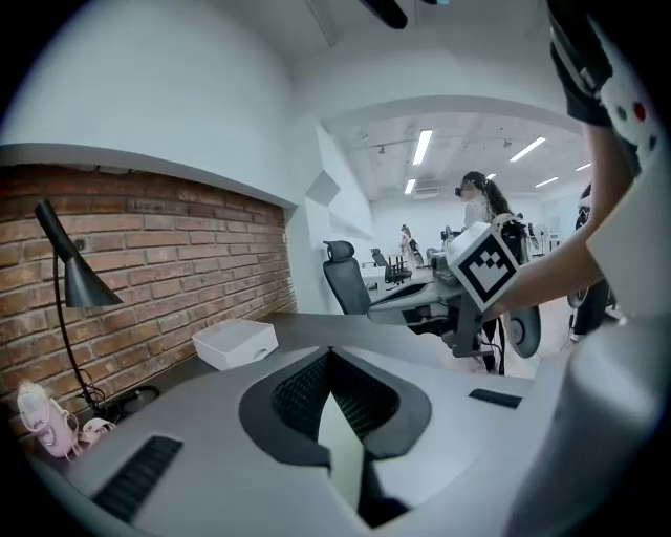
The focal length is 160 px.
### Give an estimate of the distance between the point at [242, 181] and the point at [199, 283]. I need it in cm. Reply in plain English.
The distance separating the point at [242, 181] and the point at [199, 283] is roughly 48 centimetres.

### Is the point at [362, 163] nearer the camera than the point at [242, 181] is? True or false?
False

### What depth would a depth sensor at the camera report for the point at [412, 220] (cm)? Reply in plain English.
The distance between the camera and the point at [412, 220] comes out to 465 centimetres.

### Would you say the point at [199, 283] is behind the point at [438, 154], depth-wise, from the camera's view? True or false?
False

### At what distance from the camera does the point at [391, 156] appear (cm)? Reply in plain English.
In camera coordinates, the point at [391, 156] has a depth of 309 centimetres.

